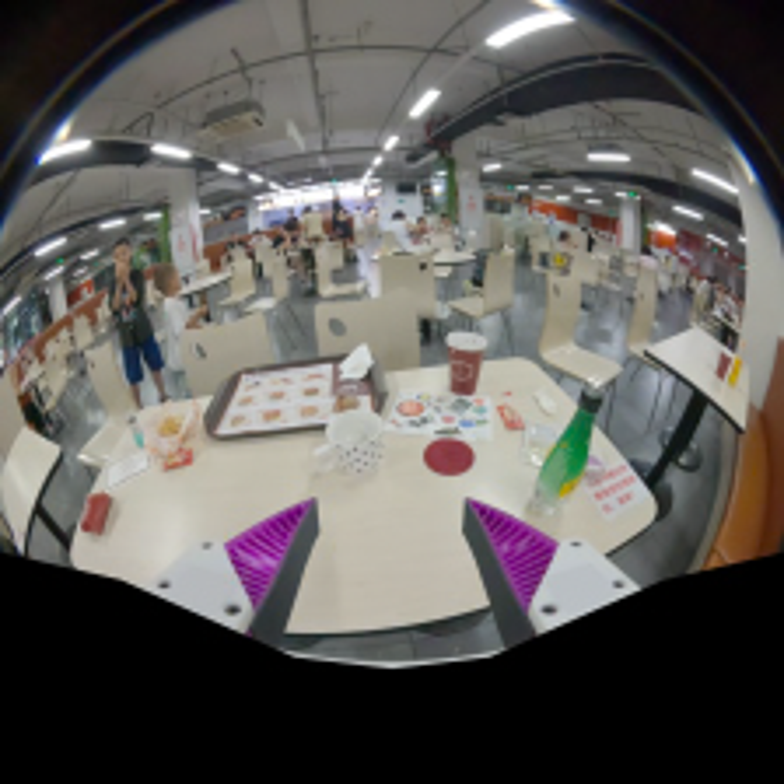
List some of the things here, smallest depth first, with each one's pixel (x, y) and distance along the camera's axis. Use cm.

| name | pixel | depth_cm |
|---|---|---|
| green bottle | [565, 463] | 33.6 |
| red ketchup packet | [180, 460] | 50.9 |
| red round coaster | [449, 456] | 52.2 |
| red ketchup packet | [509, 418] | 60.1 |
| red paper cup | [463, 348] | 61.9 |
| brown serving tray | [372, 386] | 69.7 |
| crumpled white napkin | [355, 365] | 76.2 |
| beige chair | [211, 355] | 90.3 |
| beige chair | [390, 327] | 100.6 |
| beige chair | [558, 344] | 153.1 |
| beige chair | [411, 274] | 179.2 |
| beige chair | [498, 281] | 194.9 |
| beige chair | [274, 267] | 311.7 |
| beige chair | [243, 281] | 328.4 |

